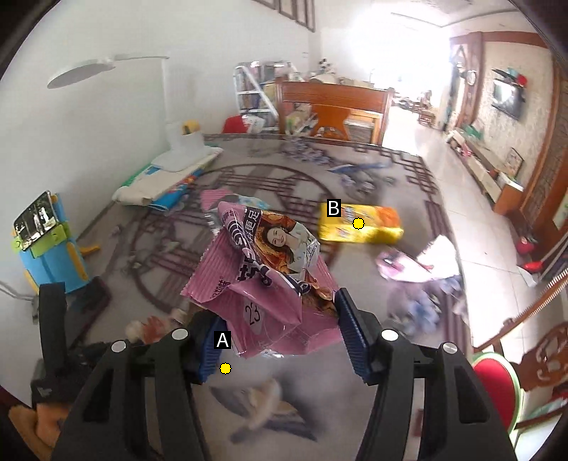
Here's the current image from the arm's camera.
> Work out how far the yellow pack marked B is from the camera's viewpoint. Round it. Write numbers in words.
thirty-three centimetres
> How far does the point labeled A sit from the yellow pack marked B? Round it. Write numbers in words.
twenty-eight centimetres
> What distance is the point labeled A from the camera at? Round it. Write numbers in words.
twenty-two centimetres
